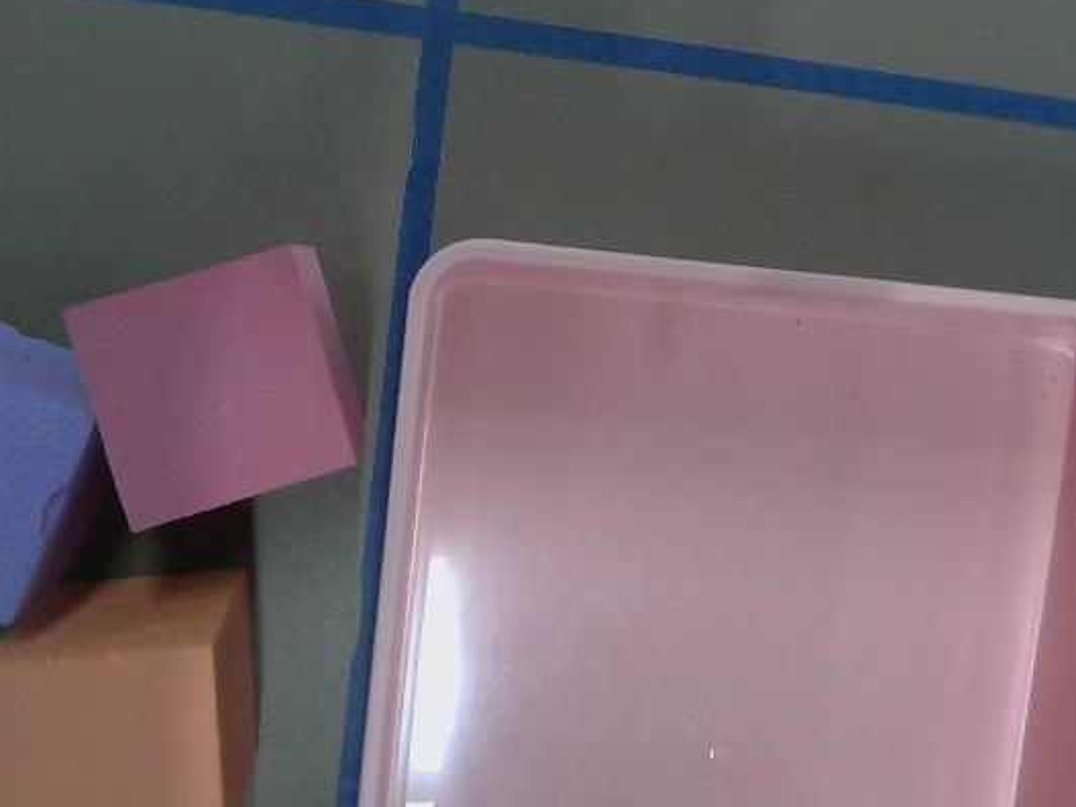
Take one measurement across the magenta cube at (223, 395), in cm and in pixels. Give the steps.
True span ~ 5.9 cm
Edges: (187, 276), (254, 497)
Span in the image = sqrt((254 - 187)**2 + (497 - 276)**2) = 231 px
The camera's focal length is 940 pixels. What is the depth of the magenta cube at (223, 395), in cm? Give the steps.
Distance = focal length * true span / span in the image = 940 * 5.9 / 231 = 24.0 cm
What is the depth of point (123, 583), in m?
0.294
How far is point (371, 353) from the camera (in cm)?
30.1
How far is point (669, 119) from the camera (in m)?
0.304
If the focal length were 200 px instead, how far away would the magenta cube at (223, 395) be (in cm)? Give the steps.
Distance = focal length * true span / span in the image = 200 * 5.9 / 231 = 5.1 cm
